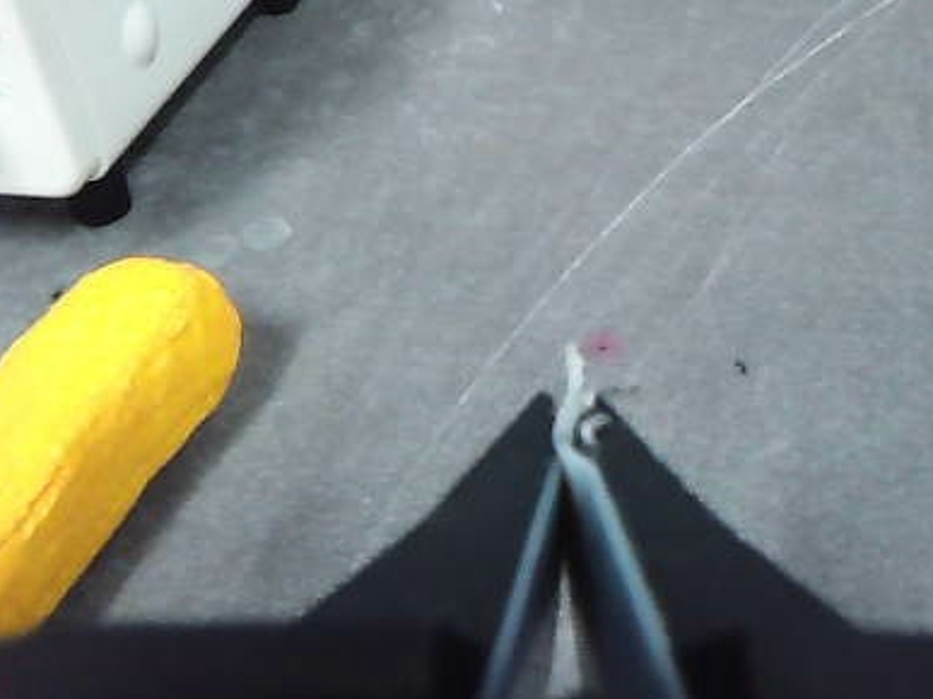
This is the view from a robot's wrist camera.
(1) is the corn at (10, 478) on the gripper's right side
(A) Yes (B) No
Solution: B
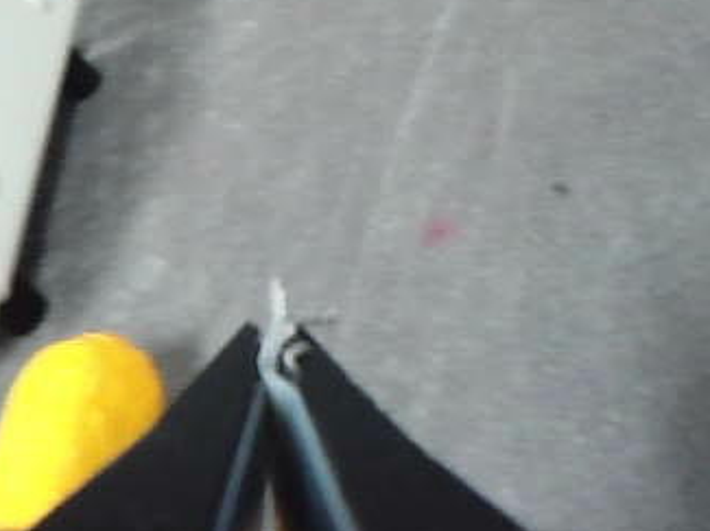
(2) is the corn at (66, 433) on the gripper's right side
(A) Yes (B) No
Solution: B
